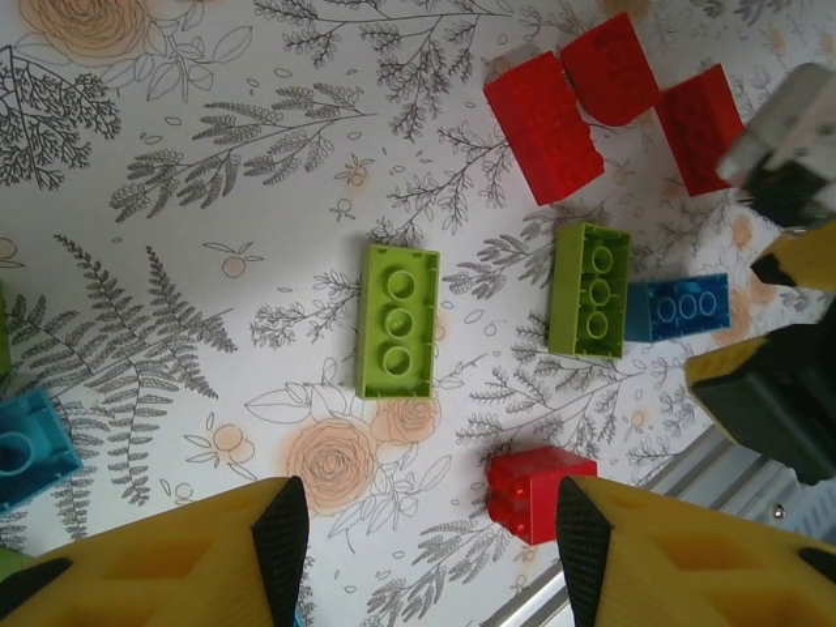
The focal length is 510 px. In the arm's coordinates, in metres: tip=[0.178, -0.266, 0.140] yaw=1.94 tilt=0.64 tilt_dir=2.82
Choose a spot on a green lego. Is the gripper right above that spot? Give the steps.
Green lego: at (399, 297)
Where the gripper would land: (297, 407)
Error right in the image ~ 0.041 m
Error up in the image ~ 0.045 m
Image right, in the arm's axes = (cos(yaw), sin(yaw)) = (cos(1.94), sin(1.94)) = (-0.361, 0.933)
Image up, in the arm's axes = (-sin(yaw), cos(yaw)) = (-0.933, -0.361)
Move = error right * image right + error up * image up = 0.041 * (-0.361, 0.933) + 0.045 * (-0.933, -0.361) = (-0.057, 0.022) m
New position = tip + move = (0.178, -0.266) + (-0.057, 0.022) = (0.121, -0.244) m
Distance to move = sqrt((-0.057)**2 + 0.022**2) = 0.061 m
Lined up (within 0.02 m)? 0.061 >= 0.02, so no
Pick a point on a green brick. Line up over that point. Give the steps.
Green brick: at (591, 254)
Where the gripper would land: (297, 407)
Error right in the image ~ 0.136 m
Error up in the image ~ 0.066 m
Image right, in the arm's axes = (cos(yaw), sin(yaw)) = (cos(1.94), sin(1.94)) = (-0.361, 0.933)
Image up, in the arm's axes = (-sin(yaw), cos(yaw)) = (-0.933, -0.361)
Move = error right * image right + error up * image up = 0.136 * (-0.361, 0.933) + 0.066 * (-0.933, -0.361) = (-0.111, 0.103) m
New position = tip + move = (0.178, -0.266) + (-0.111, 0.103) = (0.067, -0.163) m
Distance to move = sqrt((-0.111)**2 + 0.103**2) = 0.151 m
Lined up before the move (within 0.02 m)? 0.151 >= 0.02, so no
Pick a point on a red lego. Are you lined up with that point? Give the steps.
Red lego: at (532, 101)
Where the gripper would land: (297, 407)
Error right in the image ~ 0.102 m
Error up in the image ~ 0.135 m
Image right, in the arm's axes = (cos(yaw), sin(yaw)) = (cos(1.94), sin(1.94)) = (-0.361, 0.933)
Image up, in the arm's axes = (-sin(yaw), cos(yaw)) = (-0.933, -0.361)
Move = error right * image right + error up * image up = 0.102 * (-0.361, 0.933) + 0.135 * (-0.933, -0.361) = (-0.163, 0.046) m
New position = tip + move = (0.178, -0.266) + (-0.163, 0.046) = (0.015, -0.220) m
Distance to move = sqrt((-0.163)**2 + 0.046**2) = 0.169 m
Lined up (within 0.02 m)? 0.169 >= 0.02, so no
